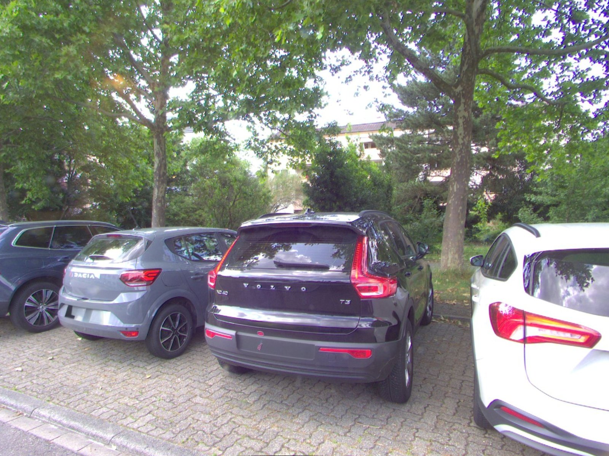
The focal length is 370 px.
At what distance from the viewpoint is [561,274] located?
2.15 meters

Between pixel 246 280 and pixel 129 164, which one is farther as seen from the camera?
pixel 129 164

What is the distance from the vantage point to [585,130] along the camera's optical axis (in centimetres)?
1211

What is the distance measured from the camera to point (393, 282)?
2929 millimetres

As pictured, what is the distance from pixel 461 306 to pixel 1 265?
725 cm

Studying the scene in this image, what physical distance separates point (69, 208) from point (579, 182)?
101 feet

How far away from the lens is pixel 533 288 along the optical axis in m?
2.30

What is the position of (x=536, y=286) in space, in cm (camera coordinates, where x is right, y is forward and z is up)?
(136, 229, -33)

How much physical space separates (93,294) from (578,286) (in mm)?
4315

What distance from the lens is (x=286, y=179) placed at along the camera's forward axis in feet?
103

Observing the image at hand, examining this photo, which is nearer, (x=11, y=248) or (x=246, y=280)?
(x=246, y=280)

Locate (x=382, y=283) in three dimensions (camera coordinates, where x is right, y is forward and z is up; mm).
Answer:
(591, 2874, -405)

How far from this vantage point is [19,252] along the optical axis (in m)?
5.24

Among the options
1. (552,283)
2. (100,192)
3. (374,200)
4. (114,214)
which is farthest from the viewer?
(114,214)

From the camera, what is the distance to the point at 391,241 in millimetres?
3657

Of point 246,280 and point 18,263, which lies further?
point 18,263

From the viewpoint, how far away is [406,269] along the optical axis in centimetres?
348

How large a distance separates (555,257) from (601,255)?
200 mm

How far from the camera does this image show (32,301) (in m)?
5.30

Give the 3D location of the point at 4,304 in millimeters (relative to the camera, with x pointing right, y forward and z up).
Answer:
(-4218, 4982, -1035)

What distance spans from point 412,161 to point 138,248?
22.1 meters

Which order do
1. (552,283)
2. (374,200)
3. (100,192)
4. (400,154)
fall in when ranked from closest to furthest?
(552,283), (374,200), (400,154), (100,192)

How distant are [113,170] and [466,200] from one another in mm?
21286
